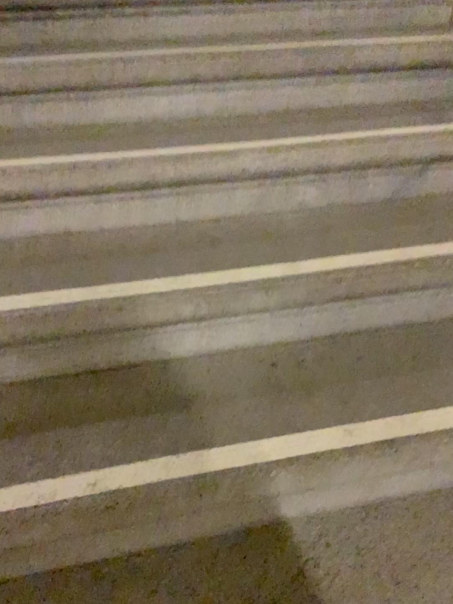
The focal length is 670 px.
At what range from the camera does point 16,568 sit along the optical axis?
101cm

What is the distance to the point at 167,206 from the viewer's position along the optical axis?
1.46 metres

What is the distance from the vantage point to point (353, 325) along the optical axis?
132cm

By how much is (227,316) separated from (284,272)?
0.14 metres

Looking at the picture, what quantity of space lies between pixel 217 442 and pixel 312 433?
0.49 ft

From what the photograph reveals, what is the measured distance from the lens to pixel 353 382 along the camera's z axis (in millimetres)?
1169

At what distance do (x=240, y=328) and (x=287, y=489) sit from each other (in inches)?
14.5

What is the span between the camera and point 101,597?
0.96 m

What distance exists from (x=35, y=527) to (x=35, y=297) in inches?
15.2

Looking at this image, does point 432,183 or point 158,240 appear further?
point 432,183

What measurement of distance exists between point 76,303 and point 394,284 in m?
0.60

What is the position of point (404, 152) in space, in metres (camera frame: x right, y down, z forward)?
(0.40, -0.34, 1.52)

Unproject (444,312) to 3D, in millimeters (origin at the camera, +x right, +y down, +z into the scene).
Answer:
(441, 23, 1347)

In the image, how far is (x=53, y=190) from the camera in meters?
1.41

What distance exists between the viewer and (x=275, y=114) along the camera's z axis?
1640 mm

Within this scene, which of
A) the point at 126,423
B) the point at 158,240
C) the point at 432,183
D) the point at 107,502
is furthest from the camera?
the point at 432,183

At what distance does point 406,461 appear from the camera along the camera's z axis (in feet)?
3.52

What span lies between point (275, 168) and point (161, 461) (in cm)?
74

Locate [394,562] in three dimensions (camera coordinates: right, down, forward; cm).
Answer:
(26, 40, 101)

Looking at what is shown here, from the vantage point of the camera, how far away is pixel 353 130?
159cm

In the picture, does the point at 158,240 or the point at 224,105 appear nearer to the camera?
the point at 158,240

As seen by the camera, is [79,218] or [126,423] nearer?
[126,423]

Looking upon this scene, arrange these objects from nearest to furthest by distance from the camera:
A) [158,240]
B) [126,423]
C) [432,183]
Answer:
1. [126,423]
2. [158,240]
3. [432,183]
